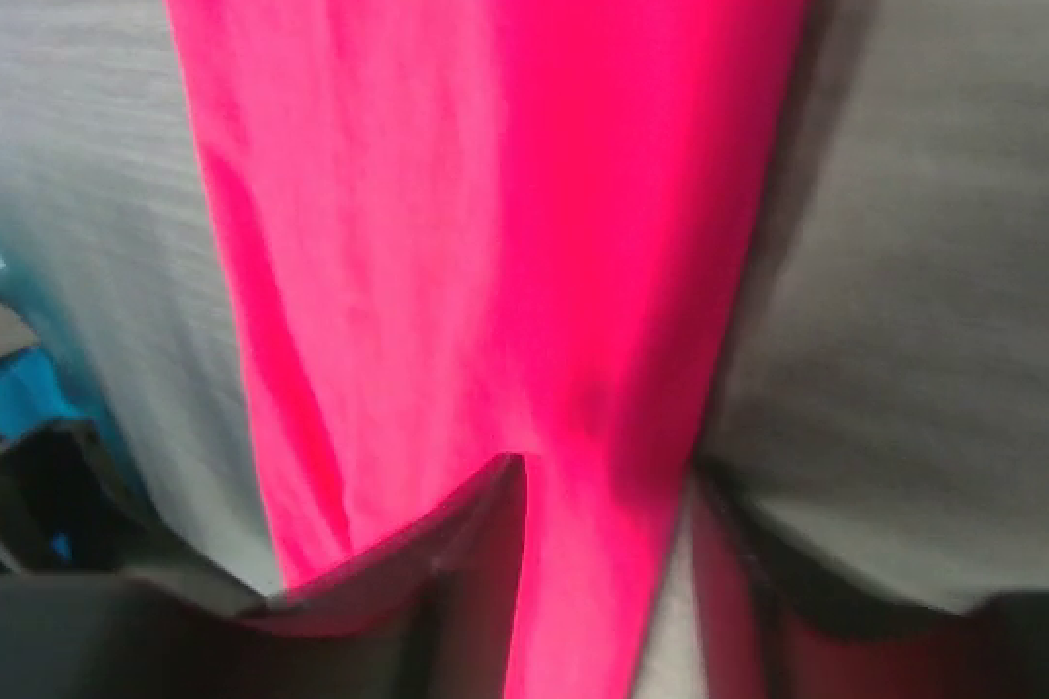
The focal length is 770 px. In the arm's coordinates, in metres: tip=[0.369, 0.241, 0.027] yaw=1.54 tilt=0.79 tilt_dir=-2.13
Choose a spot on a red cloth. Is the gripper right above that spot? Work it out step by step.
Red cloth: at (483, 131)
Where the gripper would land: (621, 460)
Error right in the image ≈ -0.032 m
Error up in the image ≈ 0.060 m
Image right, in the arm's axes = (cos(yaw), sin(yaw)) = (cos(1.54), sin(1.54)) = (0.031, 1.000)
Image up, in the arm's axes = (-sin(yaw), cos(yaw)) = (-1.000, 0.031)
Move = error right · image right + error up · image up = -0.032 · (0.031, 1.000) + 0.060 · (-1.000, 0.031) = (-0.061, -0.030) m
Goal = tip + move = (0.369, 0.241) + (-0.061, -0.030) = (0.308, 0.211) m
Distance to move = √((-0.061)² + (-0.030)²) = 0.068 m
Lined up (within 0.02 m)? 0.068 ≥ 0.02, so no
